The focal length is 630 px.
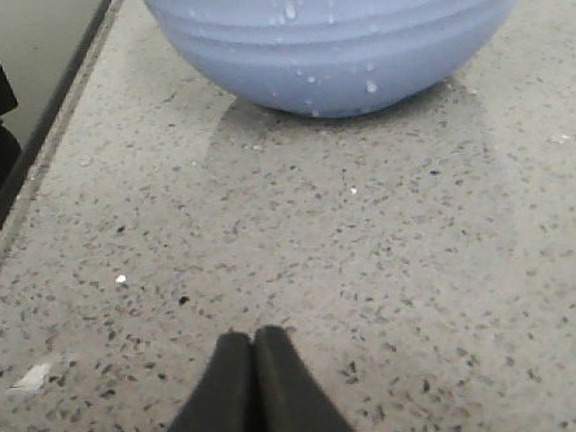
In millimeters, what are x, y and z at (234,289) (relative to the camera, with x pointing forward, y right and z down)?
(178, -15, 21)

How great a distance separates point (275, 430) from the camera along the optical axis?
81 mm

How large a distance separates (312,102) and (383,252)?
0.062 meters

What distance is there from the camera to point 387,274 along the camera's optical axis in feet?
0.578

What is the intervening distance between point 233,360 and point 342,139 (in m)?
0.144

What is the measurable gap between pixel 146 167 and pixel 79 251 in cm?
4.6

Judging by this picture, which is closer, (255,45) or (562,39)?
(255,45)

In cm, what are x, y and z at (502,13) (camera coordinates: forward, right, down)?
(20.8, 6.9, -6.5)

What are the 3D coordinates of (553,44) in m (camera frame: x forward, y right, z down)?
(0.266, 0.108, -0.070)

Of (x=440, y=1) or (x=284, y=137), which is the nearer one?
(x=440, y=1)

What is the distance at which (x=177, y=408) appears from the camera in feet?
0.491

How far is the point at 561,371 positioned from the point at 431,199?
67mm

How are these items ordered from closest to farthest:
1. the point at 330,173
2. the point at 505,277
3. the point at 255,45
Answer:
the point at 505,277 < the point at 255,45 < the point at 330,173

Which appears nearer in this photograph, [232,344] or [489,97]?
[232,344]

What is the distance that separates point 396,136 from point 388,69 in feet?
0.112

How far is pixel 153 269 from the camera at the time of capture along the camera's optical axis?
18.7 centimetres

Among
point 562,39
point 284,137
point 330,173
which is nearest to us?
point 330,173

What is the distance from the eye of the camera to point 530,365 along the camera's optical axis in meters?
0.149

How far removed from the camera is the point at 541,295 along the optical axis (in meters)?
0.164

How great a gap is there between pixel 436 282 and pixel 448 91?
4.07 inches

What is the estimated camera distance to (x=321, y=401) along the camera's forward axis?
0.290 ft

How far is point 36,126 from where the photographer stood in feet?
0.843

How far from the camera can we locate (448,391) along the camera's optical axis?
0.479ft
